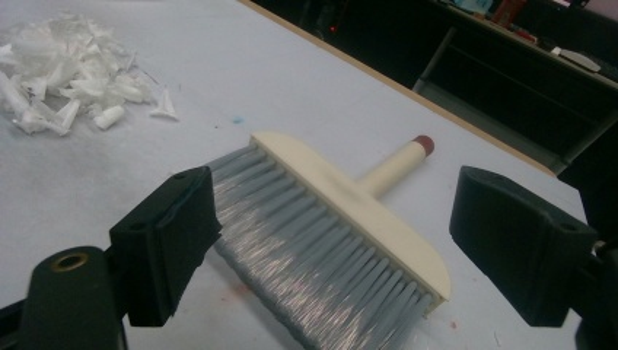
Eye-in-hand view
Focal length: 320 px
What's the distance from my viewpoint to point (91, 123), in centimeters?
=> about 20.8 centimeters
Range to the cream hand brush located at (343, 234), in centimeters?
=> about 18.7 centimeters
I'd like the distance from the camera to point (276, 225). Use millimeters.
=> about 181 millimeters
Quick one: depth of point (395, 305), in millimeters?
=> about 163 millimeters
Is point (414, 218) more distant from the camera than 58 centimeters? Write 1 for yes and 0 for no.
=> 0
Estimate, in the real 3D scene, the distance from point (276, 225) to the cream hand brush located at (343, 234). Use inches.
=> about 1.6 inches
